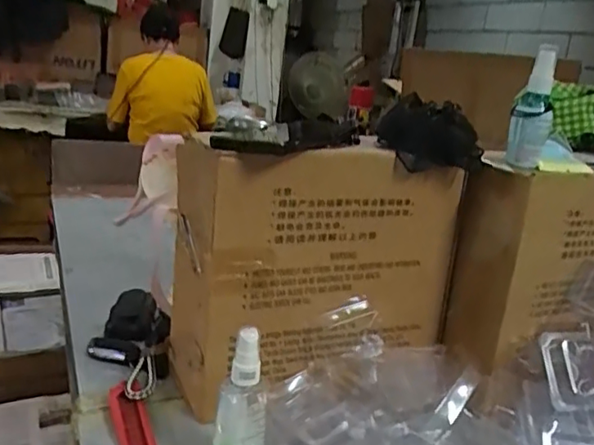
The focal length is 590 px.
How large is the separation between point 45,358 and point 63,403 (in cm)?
11.7

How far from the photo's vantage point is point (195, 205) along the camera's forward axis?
605 millimetres

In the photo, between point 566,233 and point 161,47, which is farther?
point 161,47

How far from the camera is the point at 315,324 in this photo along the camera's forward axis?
0.606 metres

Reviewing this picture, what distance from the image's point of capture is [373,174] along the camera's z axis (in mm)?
584

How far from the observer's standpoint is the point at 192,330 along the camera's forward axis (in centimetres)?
60.5

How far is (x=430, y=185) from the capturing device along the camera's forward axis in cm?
61.8

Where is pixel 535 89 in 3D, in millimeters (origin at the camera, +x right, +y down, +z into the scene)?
(243, -136, 595)

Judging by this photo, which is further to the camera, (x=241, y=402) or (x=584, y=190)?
(x=584, y=190)

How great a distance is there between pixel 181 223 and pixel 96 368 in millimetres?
211

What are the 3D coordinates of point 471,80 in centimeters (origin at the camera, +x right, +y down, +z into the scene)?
(43.6, -35.6, 146.6)

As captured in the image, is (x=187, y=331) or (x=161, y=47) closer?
(x=187, y=331)

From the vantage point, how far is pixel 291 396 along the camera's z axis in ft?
1.934

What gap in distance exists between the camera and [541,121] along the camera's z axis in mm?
590

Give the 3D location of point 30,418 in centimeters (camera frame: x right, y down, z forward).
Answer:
(-51.2, 37.7, 114.8)

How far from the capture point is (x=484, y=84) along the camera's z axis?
1454 mm

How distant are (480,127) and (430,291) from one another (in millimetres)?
949

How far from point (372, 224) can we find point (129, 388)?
0.971 feet

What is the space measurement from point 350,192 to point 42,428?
0.854 metres

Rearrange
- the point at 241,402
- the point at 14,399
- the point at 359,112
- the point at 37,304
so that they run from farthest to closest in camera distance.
the point at 359,112, the point at 37,304, the point at 14,399, the point at 241,402

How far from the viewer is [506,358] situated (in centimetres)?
63.8

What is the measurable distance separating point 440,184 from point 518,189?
0.255ft

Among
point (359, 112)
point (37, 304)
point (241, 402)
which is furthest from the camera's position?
point (359, 112)
